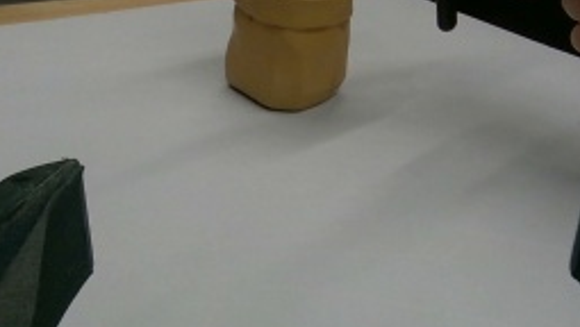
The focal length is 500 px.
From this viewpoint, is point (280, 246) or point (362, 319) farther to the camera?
point (280, 246)

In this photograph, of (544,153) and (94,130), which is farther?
(544,153)

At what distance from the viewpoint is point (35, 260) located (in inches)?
2.75

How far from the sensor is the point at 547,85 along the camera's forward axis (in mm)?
445

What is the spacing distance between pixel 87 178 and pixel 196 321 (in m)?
0.101

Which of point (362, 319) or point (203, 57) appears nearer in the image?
point (362, 319)

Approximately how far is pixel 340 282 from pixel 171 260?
72 mm

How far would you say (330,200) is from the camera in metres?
0.258

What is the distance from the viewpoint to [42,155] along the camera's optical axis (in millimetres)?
250

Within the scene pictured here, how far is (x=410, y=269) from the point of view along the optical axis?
0.746 ft

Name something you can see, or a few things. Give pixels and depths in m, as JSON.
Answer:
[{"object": "holder", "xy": [287, 42], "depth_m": 0.295}]

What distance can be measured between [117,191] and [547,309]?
0.204 m

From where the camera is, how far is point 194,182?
0.830 ft

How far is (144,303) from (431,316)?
0.116 meters

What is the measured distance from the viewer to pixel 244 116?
1.037ft

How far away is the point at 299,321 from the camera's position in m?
0.193

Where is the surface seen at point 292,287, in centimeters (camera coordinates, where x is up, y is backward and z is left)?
(-5.1, -20.6, -0.1)

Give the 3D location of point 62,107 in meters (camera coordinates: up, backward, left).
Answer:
(0.033, -0.290, 0.135)
